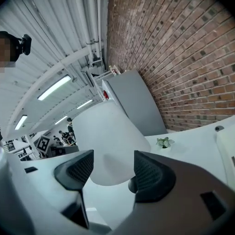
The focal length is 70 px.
Between the spot at (x=76, y=92) and the spot at (x=147, y=84), the one lying at greater depth is the spot at (x=76, y=92).
Measured from the camera, the farther of the spot at (x=54, y=99) and the spot at (x=108, y=59) is the spot at (x=54, y=99).
Between the spot at (x=171, y=103) and the spot at (x=85, y=90), the lens is nearest to the spot at (x=171, y=103).
From where the picture was taken, the spot at (x=60, y=121) is about 3.7 metres away.
From the spot at (x=147, y=84) to the spot at (x=54, y=99) it is 3.8 metres.
Straight-line distance, the spot at (x=60, y=121) to the spot at (x=171, y=103): 5.4 metres.
